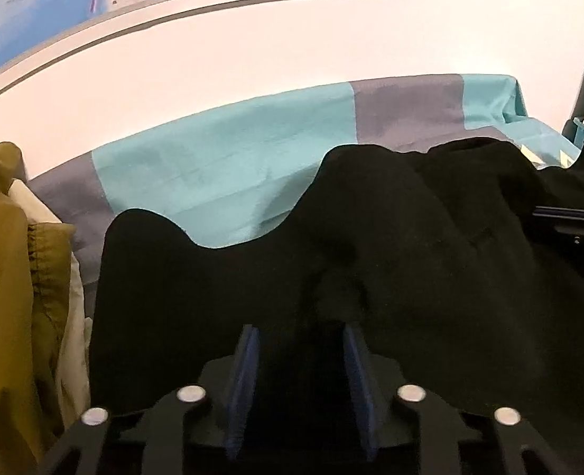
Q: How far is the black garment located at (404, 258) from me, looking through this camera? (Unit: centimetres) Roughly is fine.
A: Approximately 14 cm
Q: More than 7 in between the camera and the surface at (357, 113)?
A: Yep
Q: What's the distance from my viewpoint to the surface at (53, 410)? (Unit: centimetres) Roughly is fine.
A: Approximately 10 cm
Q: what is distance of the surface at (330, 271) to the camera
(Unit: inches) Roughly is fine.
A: Approximately 6 in
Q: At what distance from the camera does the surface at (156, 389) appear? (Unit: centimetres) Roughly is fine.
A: Approximately 11 cm
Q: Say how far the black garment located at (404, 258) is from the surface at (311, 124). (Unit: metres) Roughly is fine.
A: Approximately 0.20 m
